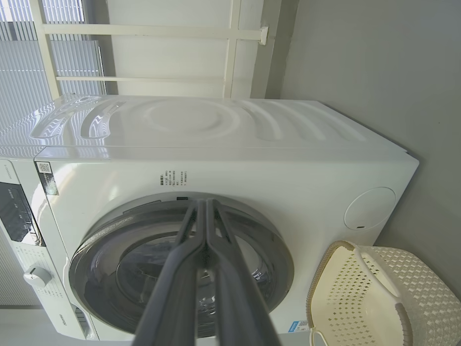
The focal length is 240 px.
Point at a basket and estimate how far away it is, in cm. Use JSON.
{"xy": [362, 309], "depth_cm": 55.4}
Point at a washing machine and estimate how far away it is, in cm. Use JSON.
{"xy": [95, 171], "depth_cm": 38.1}
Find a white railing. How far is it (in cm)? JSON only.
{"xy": [230, 34], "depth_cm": 98.4}
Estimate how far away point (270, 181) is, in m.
0.409
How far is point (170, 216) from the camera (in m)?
0.383
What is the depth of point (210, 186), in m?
0.408
